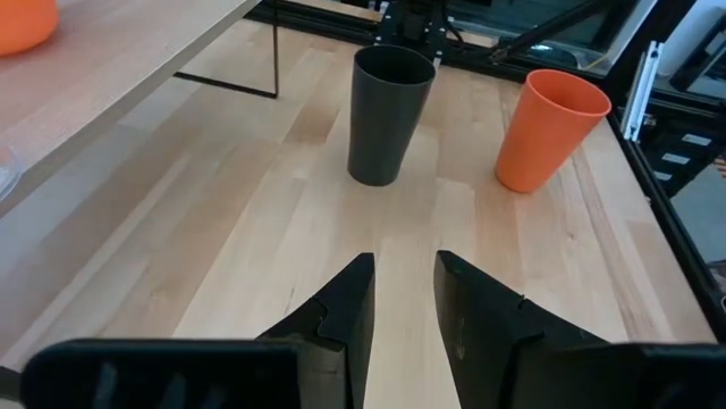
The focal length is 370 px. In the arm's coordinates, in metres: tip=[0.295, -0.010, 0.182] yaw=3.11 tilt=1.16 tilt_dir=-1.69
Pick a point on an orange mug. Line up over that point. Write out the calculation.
Orange mug: pixel (24, 27)
Where the gripper would land: below the picture
Error right in the picture: about -0.214 m
Error up in the picture: about 0.167 m
Picture right, in the arm's axes = (cos(yaw), sin(yaw)) = (cos(3.11), sin(3.11)) = (-1.000, 0.032)
Picture up, in the arm's axes = (-sin(yaw), cos(yaw)) = (-0.032, -1.000)
Move = error right * picture right + error up * picture up = -0.214 * (-1.000, 0.032) + 0.167 * (-0.032, -1.000) = (0.209, -0.174) m
Target = tip + move = (0.295, -0.010) + (0.209, -0.174) = (0.504, -0.184) m
Distance to move = sqrt(0.209^2 + (-0.174)^2) = 0.272 m
Lined up before the move (within 0.02 m)? 0.272 >= 0.02, so no
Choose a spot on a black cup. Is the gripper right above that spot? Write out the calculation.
Black cup: pixel (394, 73)
Where the gripper would land: below the picture
Error right in the picture: about 0.031 m
Error up in the picture: about 0.299 m
Picture right, in the arm's axes = (cos(yaw), sin(yaw)) = (cos(3.11), sin(3.11)) = (-1.000, 0.032)
Picture up, in the arm's axes = (-sin(yaw), cos(yaw)) = (-0.032, -1.000)
Move = error right * picture right + error up * picture up = 0.031 * (-1.000, 0.032) + 0.299 * (-0.032, -1.000) = (-0.041, -0.298) m
Target = tip + move = (0.295, -0.010) + (-0.041, -0.298) = (0.254, -0.308) m
Distance to move = sqrt((-0.041)^2 + (-0.298)^2) = 0.301 m
Lined up (within 0.02 m)? 0.301 >= 0.02, so no
